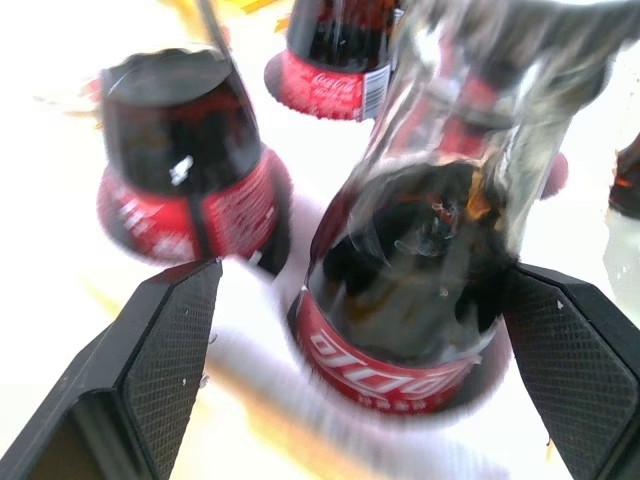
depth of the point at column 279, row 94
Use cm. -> The range from the camera to the point at column 279, row 94 is 17.3 centimetres.
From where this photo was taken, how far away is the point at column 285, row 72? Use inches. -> The point at column 285, row 72 lies at roughly 6.6 inches from the camera.
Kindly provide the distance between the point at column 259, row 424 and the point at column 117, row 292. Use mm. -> The actual distance between the point at column 259, row 424 and the point at column 117, row 292 is close to 56 millimetres.
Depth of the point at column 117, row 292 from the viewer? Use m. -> The point at column 117, row 292 appears at a camera distance of 0.114 metres.
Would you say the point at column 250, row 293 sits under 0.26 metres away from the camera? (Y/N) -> Y
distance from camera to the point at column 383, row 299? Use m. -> The camera is separated from the point at column 383, row 299 by 0.082 metres.
